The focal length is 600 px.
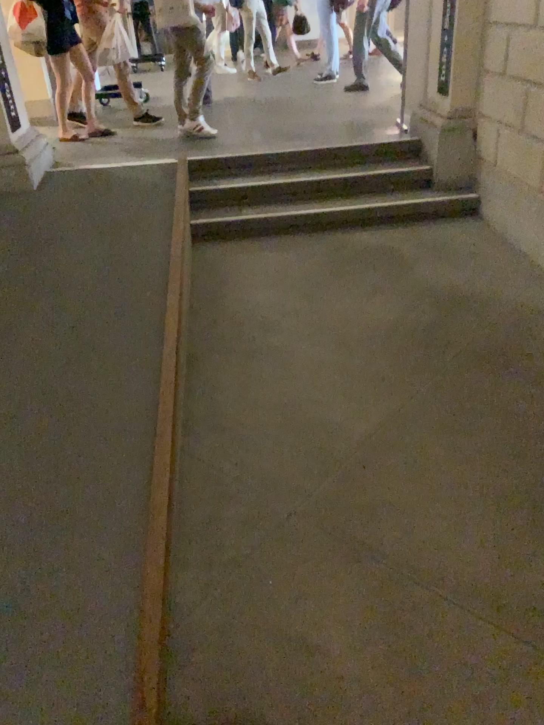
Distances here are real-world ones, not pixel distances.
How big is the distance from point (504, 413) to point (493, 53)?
8.63ft

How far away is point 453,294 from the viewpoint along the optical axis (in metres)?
3.31

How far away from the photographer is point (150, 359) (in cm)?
254

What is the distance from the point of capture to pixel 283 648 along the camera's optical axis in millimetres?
1563

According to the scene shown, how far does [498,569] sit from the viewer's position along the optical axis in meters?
1.74

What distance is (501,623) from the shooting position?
1594 millimetres

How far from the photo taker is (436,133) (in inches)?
173

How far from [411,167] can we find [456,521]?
11.0 ft

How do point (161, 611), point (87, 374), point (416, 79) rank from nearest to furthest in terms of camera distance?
point (161, 611) < point (87, 374) < point (416, 79)

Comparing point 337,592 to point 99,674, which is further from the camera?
point 337,592

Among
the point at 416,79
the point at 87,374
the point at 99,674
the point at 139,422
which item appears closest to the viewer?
the point at 99,674

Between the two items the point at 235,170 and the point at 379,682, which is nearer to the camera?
the point at 379,682

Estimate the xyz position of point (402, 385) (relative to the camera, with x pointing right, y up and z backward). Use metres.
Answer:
(0.57, -0.13, -2.60)

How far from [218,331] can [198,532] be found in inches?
53.9

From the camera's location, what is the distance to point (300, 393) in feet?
8.46

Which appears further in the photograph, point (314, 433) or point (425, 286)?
point (425, 286)

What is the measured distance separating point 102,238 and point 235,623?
256 cm

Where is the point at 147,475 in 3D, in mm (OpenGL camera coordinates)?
(-409, -401, -1988)

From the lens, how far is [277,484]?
2105 mm

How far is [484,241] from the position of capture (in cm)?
397

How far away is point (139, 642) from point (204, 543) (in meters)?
0.43

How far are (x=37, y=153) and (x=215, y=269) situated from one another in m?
1.61

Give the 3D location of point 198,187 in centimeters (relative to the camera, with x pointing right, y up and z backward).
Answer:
(-55, 127, -453)
